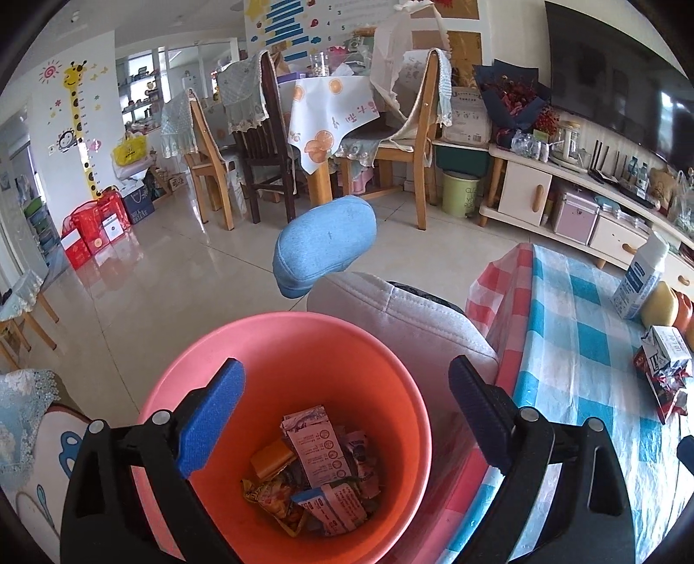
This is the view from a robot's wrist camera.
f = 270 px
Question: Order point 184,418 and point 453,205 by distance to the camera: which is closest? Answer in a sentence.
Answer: Point 184,418 is closer.

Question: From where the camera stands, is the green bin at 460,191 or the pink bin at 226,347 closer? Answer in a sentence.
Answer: The pink bin is closer to the camera.

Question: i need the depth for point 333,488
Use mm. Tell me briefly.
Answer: 224mm from the camera.

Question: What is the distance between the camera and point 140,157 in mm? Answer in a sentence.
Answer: It's roughly 1854mm from the lens.

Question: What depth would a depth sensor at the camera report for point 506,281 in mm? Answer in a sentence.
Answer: It's about 425mm away.

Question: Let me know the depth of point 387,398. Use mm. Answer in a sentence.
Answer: The depth is 199mm.

